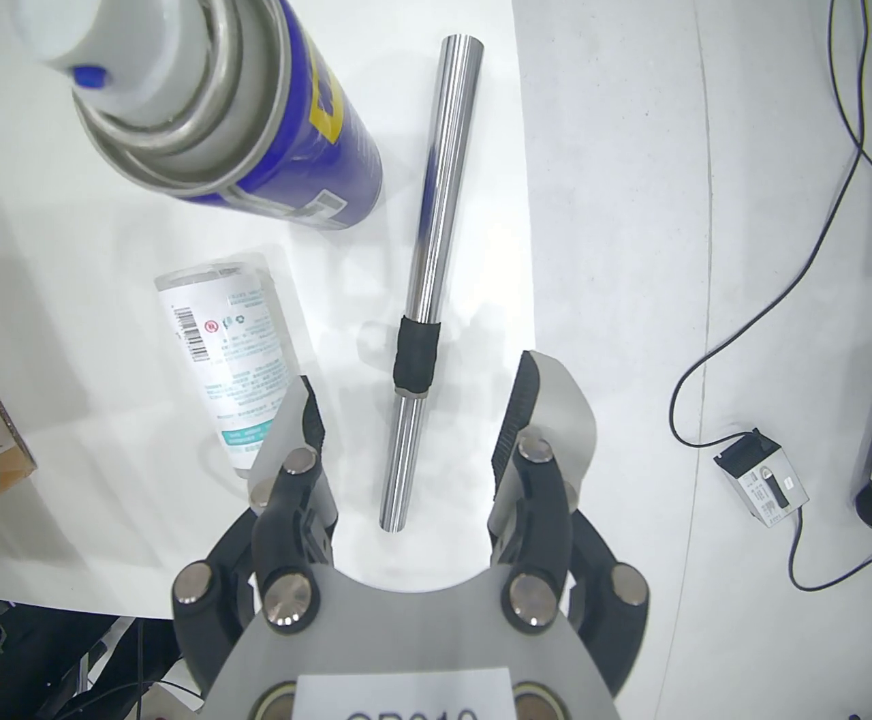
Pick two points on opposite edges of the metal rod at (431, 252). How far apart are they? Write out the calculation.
True size ≈ 22.8 cm
Edges: (390, 532), (464, 35)
Size in the image = √((464 − 390)² + (532 − 35)²) = 502 px
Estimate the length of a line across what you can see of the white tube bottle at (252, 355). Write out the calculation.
True size ≈ 4.6 cm
Edges: (196, 380), (291, 339)
Size in the image = √((291 − 196)² + (380 − 339)²) = 103 px
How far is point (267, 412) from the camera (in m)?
0.143
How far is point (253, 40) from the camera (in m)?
0.047
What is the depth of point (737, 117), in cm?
57.0
